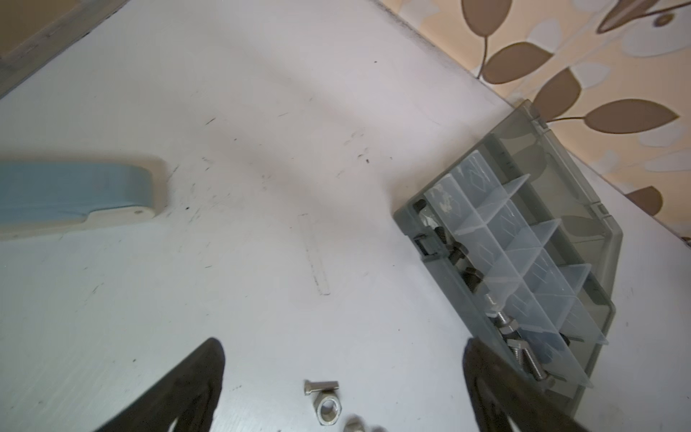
In camera coordinates, the table at (261, 150) has a depth of 28.4 centimetres.
In the depth comparison of point (243, 185) and point (395, 146), the closer one is point (243, 185).
The distance between the lens and point (512, 19) is 39.1 centimetres.
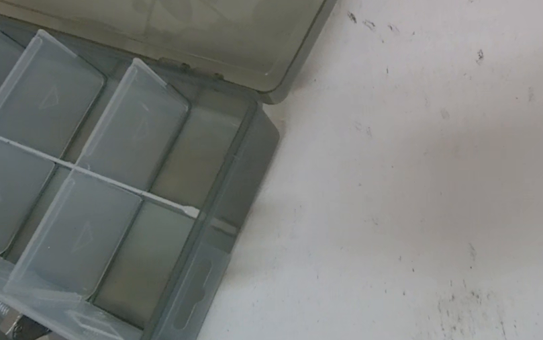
In camera coordinates, point (125, 134) has a depth of 28.7 centimetres.
In the depth comparison of point (62, 279) and point (533, 205), the closer one is point (533, 205).
The distance between the lens and the organiser box at (192, 302) is 25.4 centimetres.
